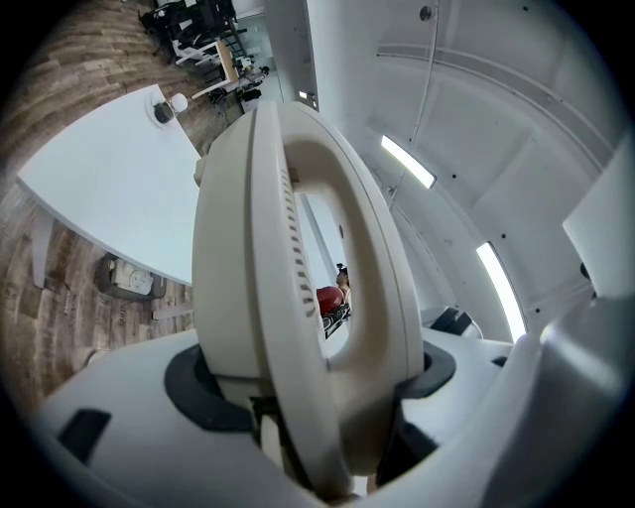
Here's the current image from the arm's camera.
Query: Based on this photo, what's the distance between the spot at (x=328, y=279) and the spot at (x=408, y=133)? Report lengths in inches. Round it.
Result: Roughly 115 in in a straight line.
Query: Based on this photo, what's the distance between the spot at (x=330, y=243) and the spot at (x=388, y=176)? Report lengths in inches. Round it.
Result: Roughly 75 in in a straight line.
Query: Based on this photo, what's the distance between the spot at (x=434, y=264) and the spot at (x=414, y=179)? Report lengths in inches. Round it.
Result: Roughly 58 in in a straight line.
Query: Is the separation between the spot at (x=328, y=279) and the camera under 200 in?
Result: Yes
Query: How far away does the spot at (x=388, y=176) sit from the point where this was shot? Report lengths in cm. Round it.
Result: The camera is 282 cm from the spot at (x=388, y=176).
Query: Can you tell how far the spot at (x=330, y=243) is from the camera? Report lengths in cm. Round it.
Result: I'd estimate 285 cm.
